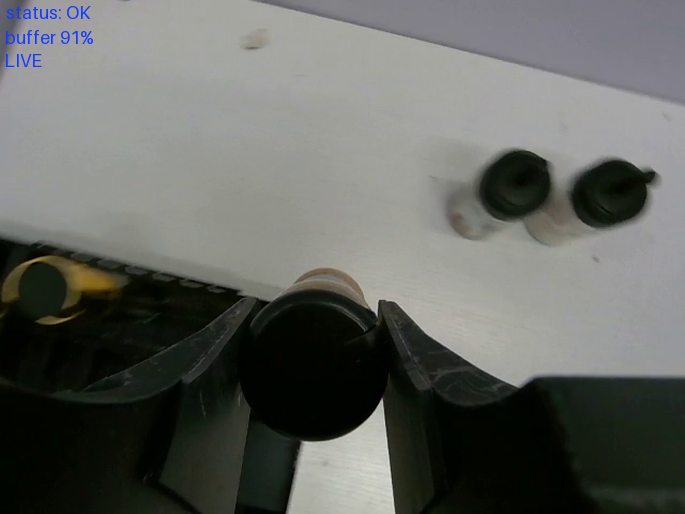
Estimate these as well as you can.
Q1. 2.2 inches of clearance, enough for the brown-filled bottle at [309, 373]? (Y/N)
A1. Y

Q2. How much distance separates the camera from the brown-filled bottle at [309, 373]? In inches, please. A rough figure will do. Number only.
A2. 4

